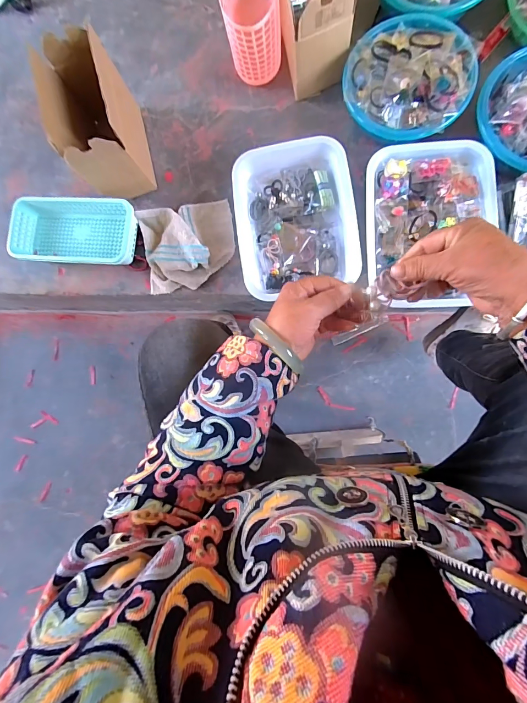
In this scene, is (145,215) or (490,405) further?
(145,215)

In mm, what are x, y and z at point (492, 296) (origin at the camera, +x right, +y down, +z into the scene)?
(189, -46, 273)

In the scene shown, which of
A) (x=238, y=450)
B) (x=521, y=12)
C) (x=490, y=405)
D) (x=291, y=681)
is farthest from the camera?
(x=521, y=12)

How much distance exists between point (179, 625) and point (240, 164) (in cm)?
66.3

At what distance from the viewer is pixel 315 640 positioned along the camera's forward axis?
0.432ft

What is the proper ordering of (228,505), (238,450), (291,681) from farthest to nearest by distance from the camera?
(238,450) > (228,505) > (291,681)

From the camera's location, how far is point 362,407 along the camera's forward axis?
0.81m

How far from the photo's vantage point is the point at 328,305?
332 millimetres

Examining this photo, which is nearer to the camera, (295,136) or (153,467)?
(153,467)

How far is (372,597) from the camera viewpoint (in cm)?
15.9

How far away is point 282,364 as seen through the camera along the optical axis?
0.33m

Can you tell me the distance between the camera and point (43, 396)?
0.91 m

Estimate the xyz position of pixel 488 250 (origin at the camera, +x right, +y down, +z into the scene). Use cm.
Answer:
(18.3, -8.2, 26.9)

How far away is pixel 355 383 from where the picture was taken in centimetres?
82.4

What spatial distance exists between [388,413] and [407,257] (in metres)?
0.57

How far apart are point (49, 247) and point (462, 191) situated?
83.5 cm

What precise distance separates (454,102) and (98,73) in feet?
1.97

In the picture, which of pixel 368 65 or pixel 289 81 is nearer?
pixel 368 65

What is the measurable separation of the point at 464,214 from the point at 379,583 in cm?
62.3

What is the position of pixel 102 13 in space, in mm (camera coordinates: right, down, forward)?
(-363, -764, 747)

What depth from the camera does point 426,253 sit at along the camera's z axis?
31.7cm

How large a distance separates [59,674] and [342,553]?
0.452 ft

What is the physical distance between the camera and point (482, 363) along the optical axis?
1.581ft
